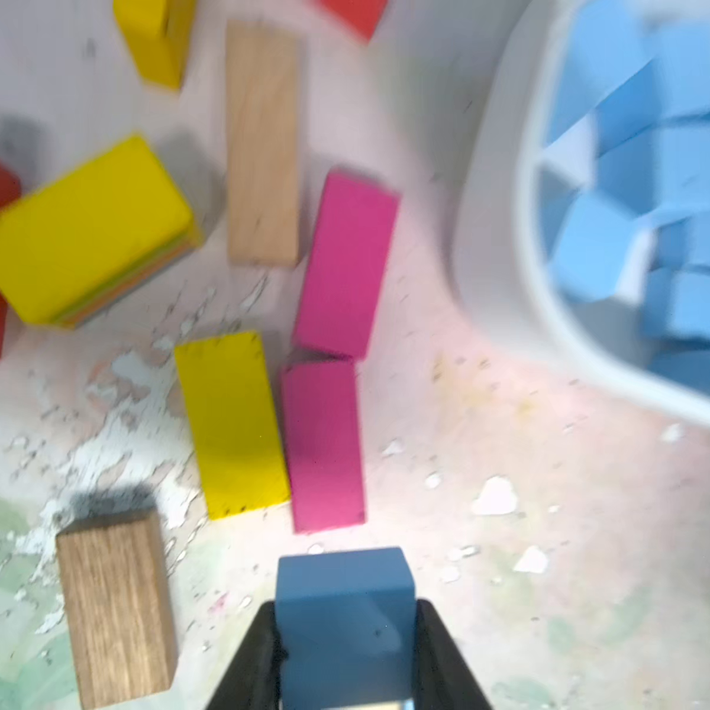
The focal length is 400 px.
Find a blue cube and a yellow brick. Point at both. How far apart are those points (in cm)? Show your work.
Blue cube: pixel (344, 595), depth ≈ 8.3 cm
Yellow brick: pixel (222, 368), depth ≈ 14.2 cm
Difference in the image plane ≈ 6.3 cm
Depth difference = 14.2 - 8.3 = 5.9 cm
Straight-line distance = sqrt(difference in the image plane^2 + depth difference^2) = sqrt(6.3^2 + 5.9^2) = 8.6 cm
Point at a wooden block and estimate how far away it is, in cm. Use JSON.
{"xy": [112, 551], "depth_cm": 13.7}
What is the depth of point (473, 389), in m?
0.176
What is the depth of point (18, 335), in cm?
14.1
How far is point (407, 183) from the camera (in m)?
0.165
